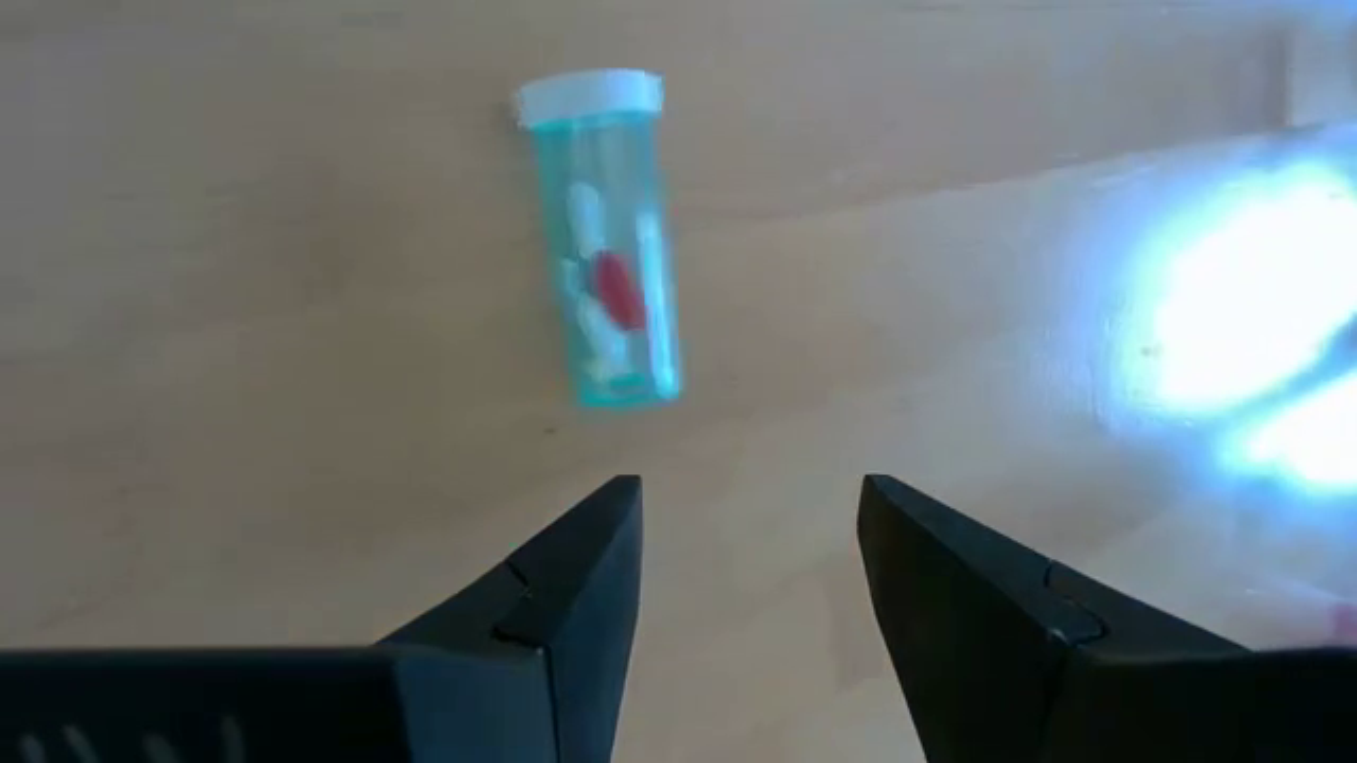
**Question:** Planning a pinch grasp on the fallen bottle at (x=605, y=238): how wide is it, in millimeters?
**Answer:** Looks like 27mm.

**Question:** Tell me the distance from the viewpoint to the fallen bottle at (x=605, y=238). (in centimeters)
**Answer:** That's 15.1cm.

